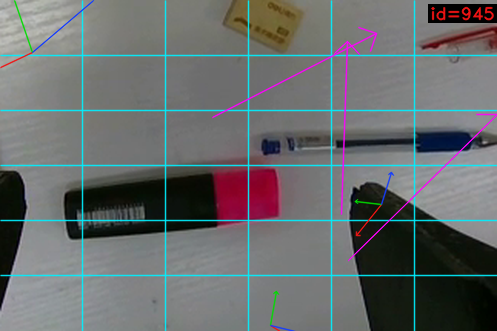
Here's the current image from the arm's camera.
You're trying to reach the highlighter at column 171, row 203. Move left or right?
Left.

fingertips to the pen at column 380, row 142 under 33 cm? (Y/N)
Y.

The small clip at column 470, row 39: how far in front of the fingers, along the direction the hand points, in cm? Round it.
15 cm.

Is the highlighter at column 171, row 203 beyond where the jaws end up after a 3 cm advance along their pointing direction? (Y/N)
Y.

